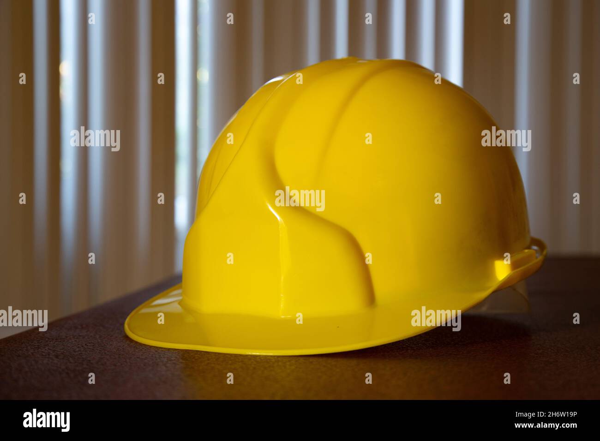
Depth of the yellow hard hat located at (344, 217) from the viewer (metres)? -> The yellow hard hat located at (344, 217) sits about 0.544 metres away.
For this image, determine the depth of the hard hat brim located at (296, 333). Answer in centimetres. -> Around 52.3 centimetres.
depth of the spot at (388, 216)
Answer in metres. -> About 0.544 metres.
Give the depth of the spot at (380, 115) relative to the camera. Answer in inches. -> Its depth is about 22.1 inches.
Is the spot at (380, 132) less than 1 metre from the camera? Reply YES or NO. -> YES
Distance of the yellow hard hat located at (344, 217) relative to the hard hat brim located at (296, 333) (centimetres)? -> 7.8 centimetres or so.
